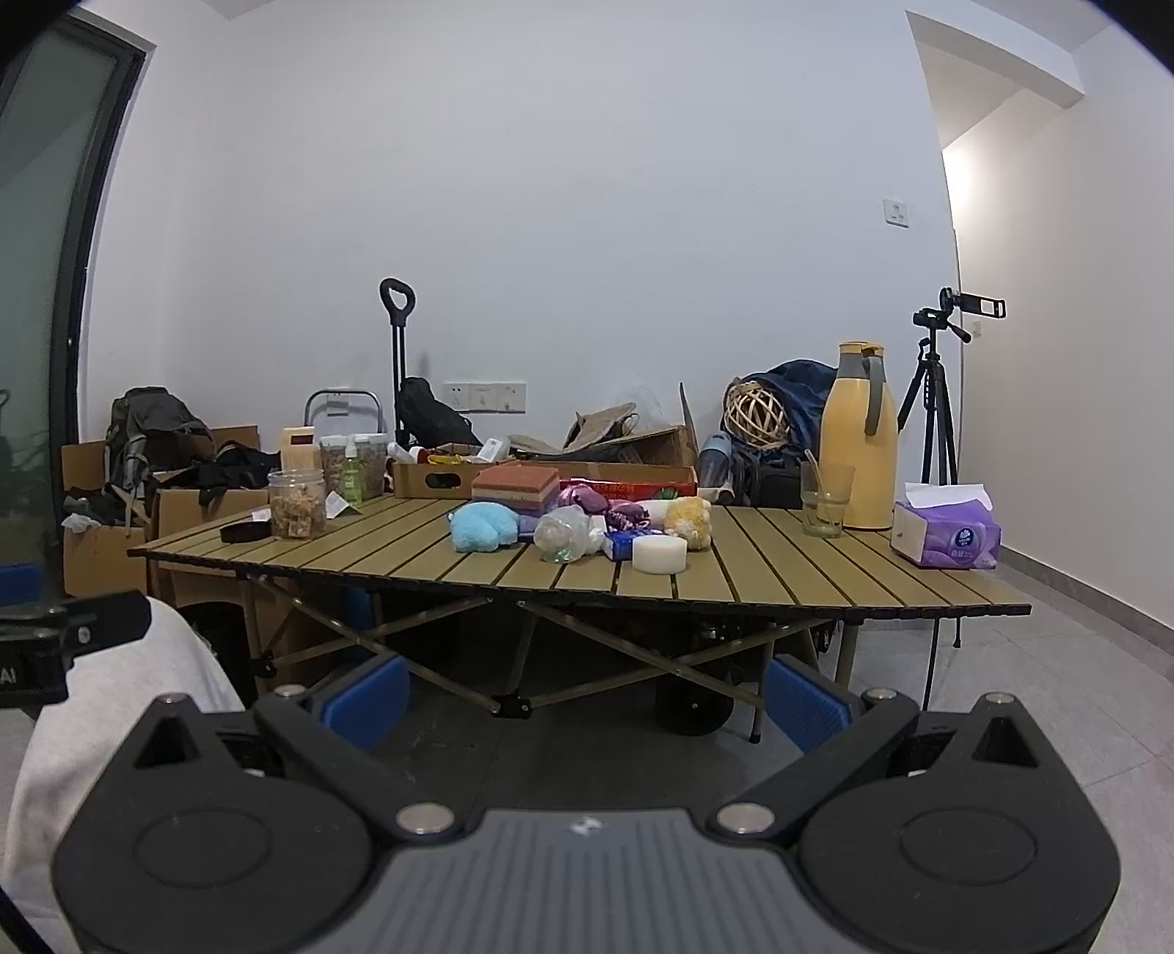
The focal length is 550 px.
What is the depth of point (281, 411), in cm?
163.0
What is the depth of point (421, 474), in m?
1.004
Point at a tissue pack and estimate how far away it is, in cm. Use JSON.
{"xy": [952, 534], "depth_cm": 58.0}
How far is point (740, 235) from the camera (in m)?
1.408
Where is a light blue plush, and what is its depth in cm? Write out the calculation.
Position in the image: (483, 525)
Endpoints: (450, 526), (518, 526)
Span in pixels = 518 - 450 = 68 px
Real span: about 8.2 cm
Distance = focal length * real span / span in pixels = 550 * 8.2 / 68 = 66.3 cm
